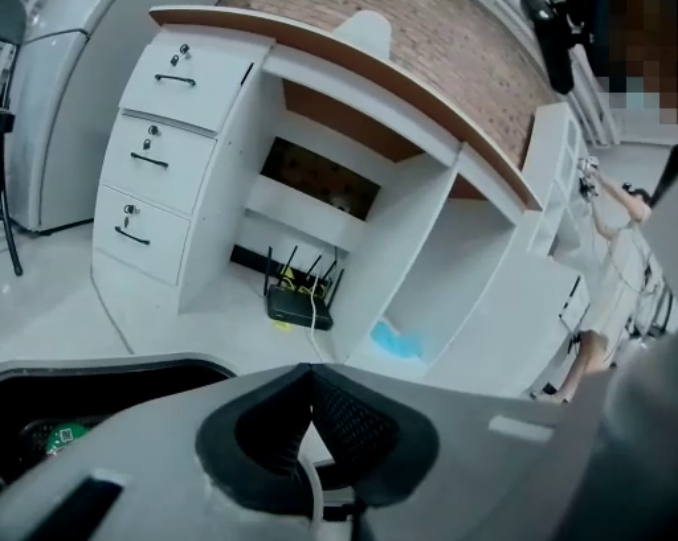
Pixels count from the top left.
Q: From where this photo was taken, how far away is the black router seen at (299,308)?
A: 721 millimeters.
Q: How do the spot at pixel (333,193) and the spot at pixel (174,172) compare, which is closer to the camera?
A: The spot at pixel (174,172).
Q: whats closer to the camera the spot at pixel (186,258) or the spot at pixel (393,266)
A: The spot at pixel (186,258).
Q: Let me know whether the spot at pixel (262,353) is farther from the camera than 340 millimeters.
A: Yep.
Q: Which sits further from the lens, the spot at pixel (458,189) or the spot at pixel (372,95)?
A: The spot at pixel (458,189).
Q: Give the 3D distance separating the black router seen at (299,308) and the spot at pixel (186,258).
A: 432 millimeters.
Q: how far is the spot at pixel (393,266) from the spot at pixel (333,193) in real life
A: 551 millimeters.
